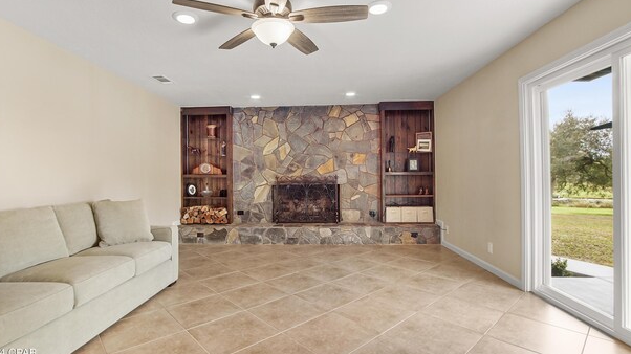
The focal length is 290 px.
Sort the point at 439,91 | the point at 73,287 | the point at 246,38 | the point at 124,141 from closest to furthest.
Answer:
the point at 73,287 < the point at 246,38 < the point at 124,141 < the point at 439,91

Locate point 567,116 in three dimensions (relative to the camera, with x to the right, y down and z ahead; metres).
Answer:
(2.36, -0.56, 2.76)

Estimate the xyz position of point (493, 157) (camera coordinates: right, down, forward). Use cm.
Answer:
(216, -23, 356)

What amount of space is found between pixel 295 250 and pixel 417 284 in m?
2.09

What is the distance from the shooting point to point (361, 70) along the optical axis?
377cm

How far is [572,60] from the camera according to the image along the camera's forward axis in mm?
2463

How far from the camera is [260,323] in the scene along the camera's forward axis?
2351 mm

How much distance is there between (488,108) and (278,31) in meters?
2.88

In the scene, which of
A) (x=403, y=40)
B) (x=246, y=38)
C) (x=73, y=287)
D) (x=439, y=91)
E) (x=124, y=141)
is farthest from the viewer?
(x=439, y=91)

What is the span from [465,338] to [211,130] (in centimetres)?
508

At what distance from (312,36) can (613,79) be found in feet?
7.88

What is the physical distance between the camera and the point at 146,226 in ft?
10.4

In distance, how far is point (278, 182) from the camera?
17.9 feet

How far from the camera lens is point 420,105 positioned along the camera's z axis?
5351 mm

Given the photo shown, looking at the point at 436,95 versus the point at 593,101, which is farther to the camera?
the point at 436,95

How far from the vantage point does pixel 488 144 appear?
11.9 feet

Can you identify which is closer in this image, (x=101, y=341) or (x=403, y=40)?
(x=101, y=341)

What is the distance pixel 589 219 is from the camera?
254 centimetres

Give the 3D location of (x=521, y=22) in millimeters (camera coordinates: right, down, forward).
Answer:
(1842, -1384, 2643)

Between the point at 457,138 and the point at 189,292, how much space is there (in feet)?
13.8

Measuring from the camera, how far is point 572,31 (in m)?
2.46

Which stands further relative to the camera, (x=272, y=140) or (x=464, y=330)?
(x=272, y=140)

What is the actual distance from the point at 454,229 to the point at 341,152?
234 cm
